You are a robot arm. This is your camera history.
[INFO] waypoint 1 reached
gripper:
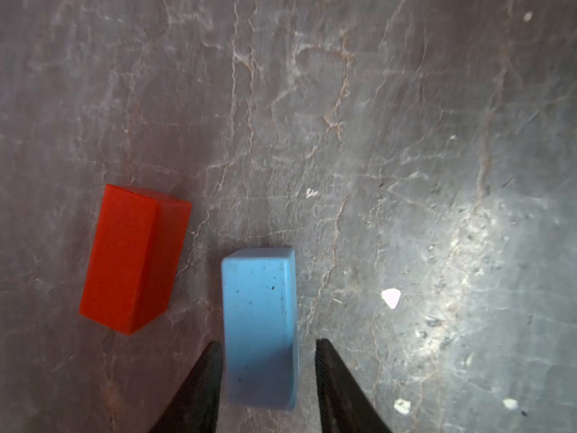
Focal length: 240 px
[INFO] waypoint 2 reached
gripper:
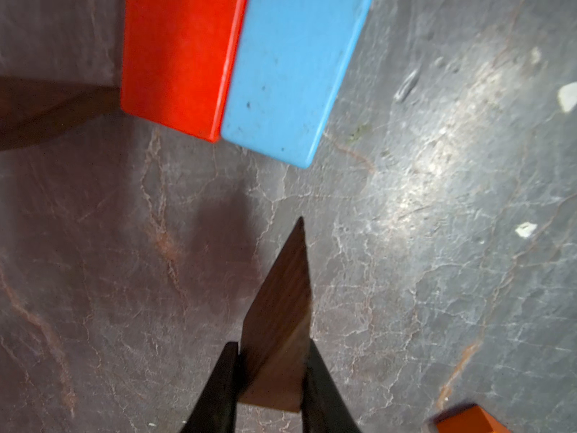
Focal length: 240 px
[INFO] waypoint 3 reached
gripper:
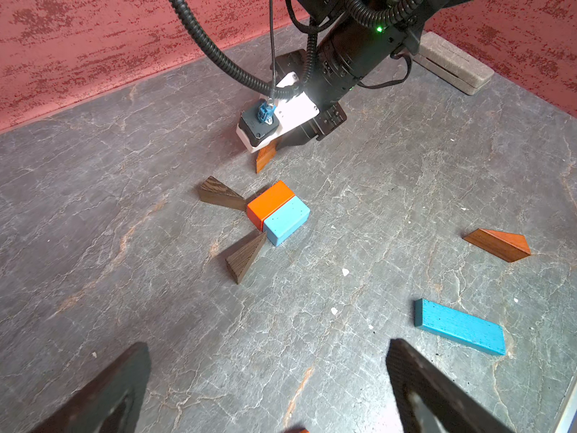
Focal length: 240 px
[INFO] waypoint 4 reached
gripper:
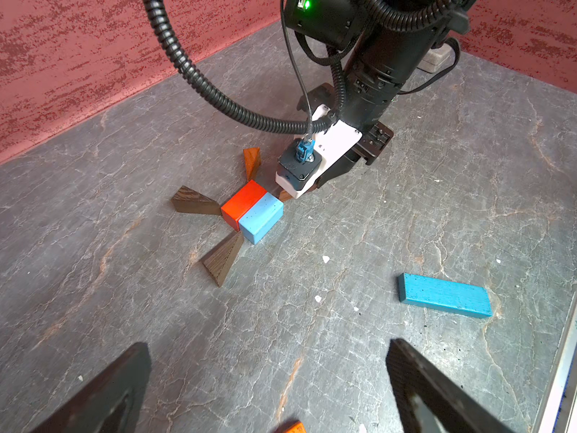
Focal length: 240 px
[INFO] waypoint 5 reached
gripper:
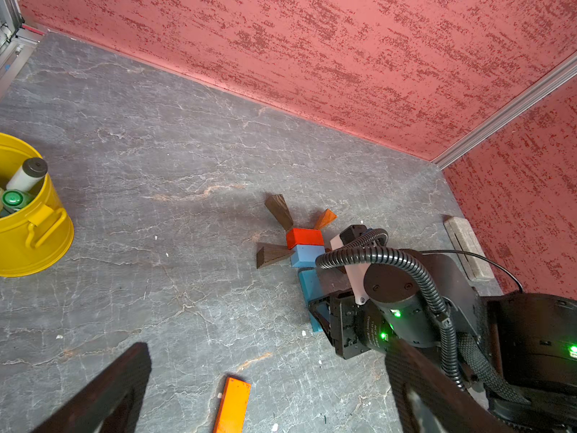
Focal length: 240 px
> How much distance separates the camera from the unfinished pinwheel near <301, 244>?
16.6 inches
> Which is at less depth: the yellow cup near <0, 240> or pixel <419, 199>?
The yellow cup near <0, 240>
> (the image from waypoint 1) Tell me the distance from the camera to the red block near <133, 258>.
4.0 inches
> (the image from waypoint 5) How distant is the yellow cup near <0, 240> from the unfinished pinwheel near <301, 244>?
14.1 inches
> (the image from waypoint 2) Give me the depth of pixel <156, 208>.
4.3 inches
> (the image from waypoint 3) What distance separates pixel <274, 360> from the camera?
10.2 inches
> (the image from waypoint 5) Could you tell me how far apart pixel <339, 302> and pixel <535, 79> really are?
33.8 inches
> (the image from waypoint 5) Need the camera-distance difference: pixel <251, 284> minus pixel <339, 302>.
2.8 inches
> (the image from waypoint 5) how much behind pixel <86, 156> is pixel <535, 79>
14.8 inches
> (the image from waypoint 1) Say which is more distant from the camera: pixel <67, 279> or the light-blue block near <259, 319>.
Pixel <67, 279>
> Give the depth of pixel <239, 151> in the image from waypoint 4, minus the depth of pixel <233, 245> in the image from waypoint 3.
3.5 inches
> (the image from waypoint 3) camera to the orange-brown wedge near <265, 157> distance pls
14.3 inches
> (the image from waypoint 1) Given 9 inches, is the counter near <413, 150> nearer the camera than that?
Yes
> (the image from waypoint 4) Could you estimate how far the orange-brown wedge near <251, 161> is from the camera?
13.8 inches
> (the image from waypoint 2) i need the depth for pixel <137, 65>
2.4 inches
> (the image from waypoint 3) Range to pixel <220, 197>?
12.5 inches
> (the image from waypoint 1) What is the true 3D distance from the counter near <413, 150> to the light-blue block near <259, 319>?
3.9 inches
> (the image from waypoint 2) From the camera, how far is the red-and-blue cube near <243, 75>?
2.5 inches
